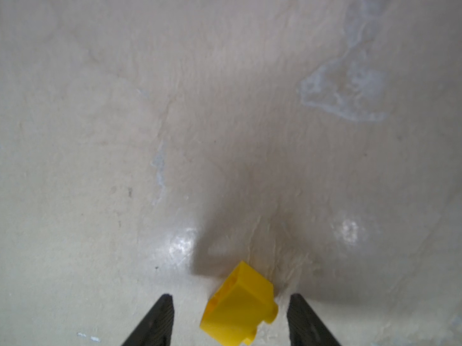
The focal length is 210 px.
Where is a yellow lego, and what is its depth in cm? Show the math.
Position in the image: (242, 304)
Edges: (217, 340), (266, 279)
Apparent size = sqrt((266 - 217)^2 + (340 - 279)^2) = 78 px
True size: about 3.5 cm
Depth = focal length * true size / apparent size = 210 * 3.5 / 78 = 9.4 cm
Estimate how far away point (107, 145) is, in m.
0.103
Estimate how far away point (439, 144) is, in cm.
8.0
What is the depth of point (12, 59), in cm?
10.1
